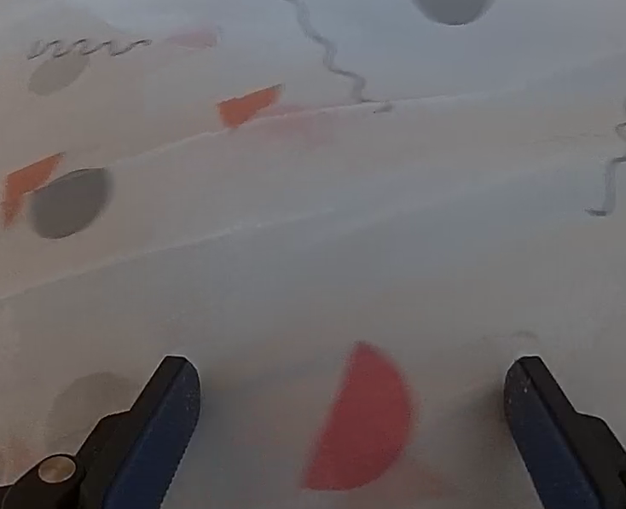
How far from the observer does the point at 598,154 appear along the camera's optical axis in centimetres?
15.6

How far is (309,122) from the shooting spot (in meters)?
0.175

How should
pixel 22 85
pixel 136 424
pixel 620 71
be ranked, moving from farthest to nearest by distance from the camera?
pixel 22 85 > pixel 620 71 > pixel 136 424

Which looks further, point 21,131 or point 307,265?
point 21,131

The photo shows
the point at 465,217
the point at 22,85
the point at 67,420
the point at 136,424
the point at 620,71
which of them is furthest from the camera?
the point at 22,85

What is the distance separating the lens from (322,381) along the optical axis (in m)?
0.125

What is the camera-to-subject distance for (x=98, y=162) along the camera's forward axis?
6.77 inches

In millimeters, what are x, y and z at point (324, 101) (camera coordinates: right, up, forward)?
(4, 54, 181)

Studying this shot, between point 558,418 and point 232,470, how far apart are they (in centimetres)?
7.2

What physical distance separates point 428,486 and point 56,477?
0.254 ft

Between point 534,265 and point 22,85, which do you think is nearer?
point 534,265

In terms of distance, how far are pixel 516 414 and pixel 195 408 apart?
0.072 meters

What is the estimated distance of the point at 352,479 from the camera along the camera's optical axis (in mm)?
111

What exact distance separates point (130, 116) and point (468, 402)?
0.498 ft

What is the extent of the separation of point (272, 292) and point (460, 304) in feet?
0.162

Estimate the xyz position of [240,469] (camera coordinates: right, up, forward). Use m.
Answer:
(-0.017, -0.050, 0.114)

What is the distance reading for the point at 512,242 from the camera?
0.142m

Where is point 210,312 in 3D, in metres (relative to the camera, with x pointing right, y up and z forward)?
(-0.027, -0.015, 0.137)

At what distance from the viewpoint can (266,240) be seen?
0.487 ft

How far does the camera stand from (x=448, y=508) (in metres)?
0.105

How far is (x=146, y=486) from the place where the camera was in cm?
8.4

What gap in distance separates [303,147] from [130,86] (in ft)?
0.271

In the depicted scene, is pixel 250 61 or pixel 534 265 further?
pixel 250 61
